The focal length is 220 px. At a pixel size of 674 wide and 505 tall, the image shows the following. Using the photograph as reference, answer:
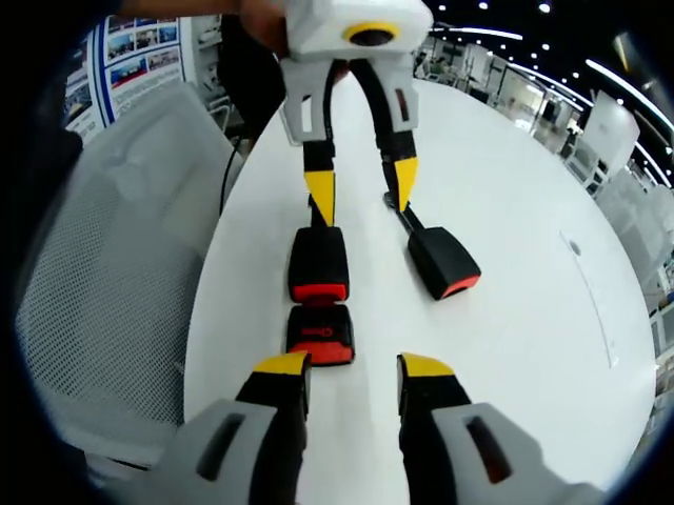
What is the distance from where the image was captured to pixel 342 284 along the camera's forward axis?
0.558ft

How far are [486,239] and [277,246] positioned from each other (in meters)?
0.255

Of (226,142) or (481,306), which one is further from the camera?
(226,142)

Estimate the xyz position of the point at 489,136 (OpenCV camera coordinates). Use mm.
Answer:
(460, -385, 518)

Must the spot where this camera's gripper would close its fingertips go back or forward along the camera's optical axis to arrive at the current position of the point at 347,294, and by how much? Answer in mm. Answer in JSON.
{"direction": "forward", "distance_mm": 53}

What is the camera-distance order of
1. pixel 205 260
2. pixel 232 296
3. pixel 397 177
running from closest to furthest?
pixel 397 177 < pixel 232 296 < pixel 205 260

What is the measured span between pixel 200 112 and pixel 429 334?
0.416 meters

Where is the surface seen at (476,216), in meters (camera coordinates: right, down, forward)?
(0.187, -0.058, 0.272)

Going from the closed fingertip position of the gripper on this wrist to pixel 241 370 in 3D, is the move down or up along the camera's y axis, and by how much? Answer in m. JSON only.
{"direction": "down", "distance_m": 0.031}

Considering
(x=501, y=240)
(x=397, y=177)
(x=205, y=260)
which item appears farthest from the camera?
(x=501, y=240)

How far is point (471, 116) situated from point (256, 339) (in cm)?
98.4

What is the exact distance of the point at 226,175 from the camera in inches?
11.60

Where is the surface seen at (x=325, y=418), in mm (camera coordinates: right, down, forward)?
(-14, 120, 134)

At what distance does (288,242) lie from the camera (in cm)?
22.9

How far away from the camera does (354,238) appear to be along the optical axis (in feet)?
0.775

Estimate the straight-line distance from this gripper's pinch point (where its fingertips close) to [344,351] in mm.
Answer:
17

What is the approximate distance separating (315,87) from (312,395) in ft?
0.714

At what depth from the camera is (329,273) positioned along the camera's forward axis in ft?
0.563

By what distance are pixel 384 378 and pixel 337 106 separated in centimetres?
64.6

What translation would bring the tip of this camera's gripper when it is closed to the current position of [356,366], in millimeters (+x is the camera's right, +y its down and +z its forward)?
(6, 24, 34)

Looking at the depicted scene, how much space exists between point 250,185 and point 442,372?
1.026 feet

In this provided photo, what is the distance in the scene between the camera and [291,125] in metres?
0.125

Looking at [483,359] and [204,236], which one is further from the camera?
[204,236]

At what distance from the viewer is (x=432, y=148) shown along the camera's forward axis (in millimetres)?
388

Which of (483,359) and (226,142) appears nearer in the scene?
(483,359)

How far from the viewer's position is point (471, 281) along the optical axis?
181 mm

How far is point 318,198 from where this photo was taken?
0.154 metres
